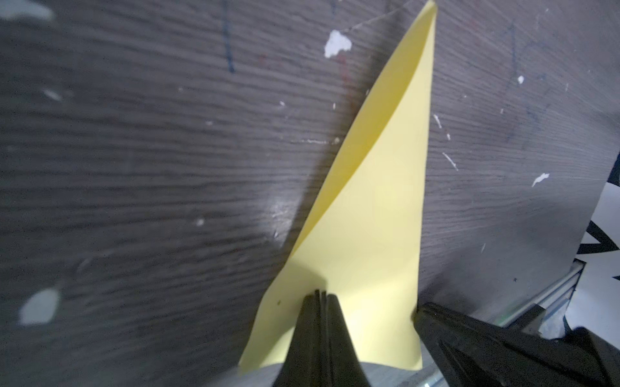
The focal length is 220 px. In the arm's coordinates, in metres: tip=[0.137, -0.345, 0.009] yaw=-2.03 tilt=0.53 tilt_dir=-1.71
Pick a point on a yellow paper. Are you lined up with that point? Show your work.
Yellow paper: pixel (354, 257)
Where the gripper would land: (312, 310)
Gap right in the image ≈ 0.016 m
Gap up in the image ≈ 0.025 m
Image right, in the arm's axes = (cos(yaw), sin(yaw)) = (cos(-2.03), sin(-2.03)) = (-0.443, -0.896)
Image up, in the arm's axes = (-sin(yaw), cos(yaw)) = (0.896, -0.443)
Move = gap right * image right + gap up * image up = 0.016 * (-0.443, -0.896) + 0.025 * (0.896, -0.443) = (0.015, -0.025) m
Goal = tip + move = (0.137, -0.345) + (0.015, -0.025) = (0.152, -0.370) m
Length of the move = sqrt(0.015^2 + (-0.025)^2) = 0.029 m
Lined up (within 0.02 m)? 0.029 >= 0.02, so no
